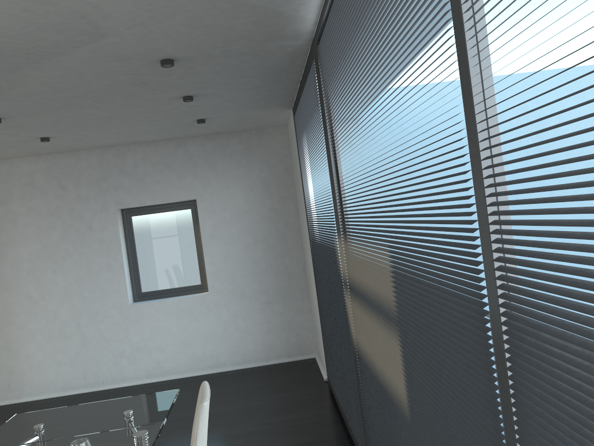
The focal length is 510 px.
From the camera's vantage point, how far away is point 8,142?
4875mm

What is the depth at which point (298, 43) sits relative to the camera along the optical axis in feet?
10.4

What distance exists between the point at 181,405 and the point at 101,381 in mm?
1408

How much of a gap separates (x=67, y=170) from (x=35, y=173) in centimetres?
35

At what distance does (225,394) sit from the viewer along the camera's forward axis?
508 cm

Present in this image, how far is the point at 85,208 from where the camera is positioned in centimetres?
579

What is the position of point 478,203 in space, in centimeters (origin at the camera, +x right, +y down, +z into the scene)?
(38, -4, 109)

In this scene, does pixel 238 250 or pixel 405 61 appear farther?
pixel 238 250

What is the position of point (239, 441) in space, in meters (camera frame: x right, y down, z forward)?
(-0.44, 1.67, 3.95)

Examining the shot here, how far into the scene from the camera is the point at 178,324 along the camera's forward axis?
5.87 m

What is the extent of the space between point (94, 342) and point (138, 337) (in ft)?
1.59

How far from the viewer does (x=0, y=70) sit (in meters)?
2.94

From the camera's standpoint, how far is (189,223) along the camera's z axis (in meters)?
6.09

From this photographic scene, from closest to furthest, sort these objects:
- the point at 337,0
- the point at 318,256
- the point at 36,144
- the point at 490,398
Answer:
the point at 490,398
the point at 337,0
the point at 318,256
the point at 36,144

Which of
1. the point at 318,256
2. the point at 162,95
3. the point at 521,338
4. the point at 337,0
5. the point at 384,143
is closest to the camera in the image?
the point at 521,338

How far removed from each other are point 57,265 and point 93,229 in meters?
0.56

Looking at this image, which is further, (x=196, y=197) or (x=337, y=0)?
(x=196, y=197)

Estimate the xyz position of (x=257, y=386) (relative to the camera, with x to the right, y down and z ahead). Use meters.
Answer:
(-0.40, 1.65, 5.20)

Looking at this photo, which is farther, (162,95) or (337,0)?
(162,95)

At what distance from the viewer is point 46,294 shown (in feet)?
18.9

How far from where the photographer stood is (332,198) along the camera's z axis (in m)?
3.16

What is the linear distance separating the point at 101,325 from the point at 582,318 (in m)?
5.76

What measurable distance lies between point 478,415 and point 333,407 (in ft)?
10.9
